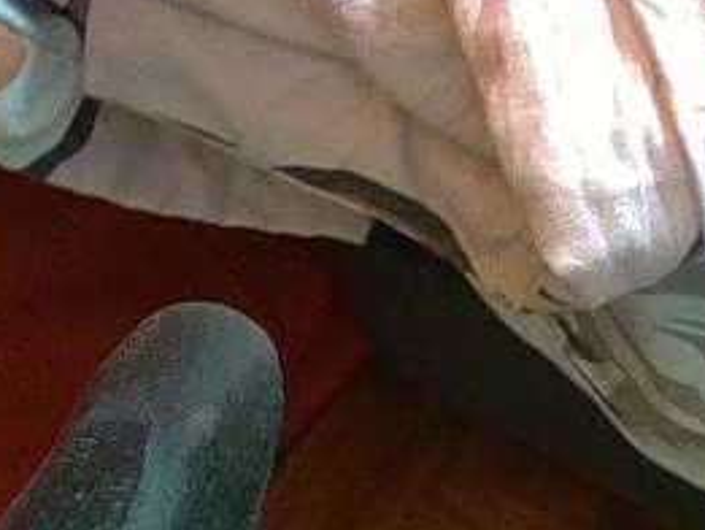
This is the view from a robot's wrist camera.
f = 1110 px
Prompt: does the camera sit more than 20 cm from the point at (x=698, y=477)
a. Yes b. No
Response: a.

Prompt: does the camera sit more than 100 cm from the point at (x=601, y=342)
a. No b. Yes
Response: a.

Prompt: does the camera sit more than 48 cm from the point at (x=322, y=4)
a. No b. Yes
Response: a.

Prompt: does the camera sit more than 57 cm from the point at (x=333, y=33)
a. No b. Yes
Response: a.

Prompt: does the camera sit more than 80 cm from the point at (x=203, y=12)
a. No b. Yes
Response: a.

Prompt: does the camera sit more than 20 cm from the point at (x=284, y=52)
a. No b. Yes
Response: b.

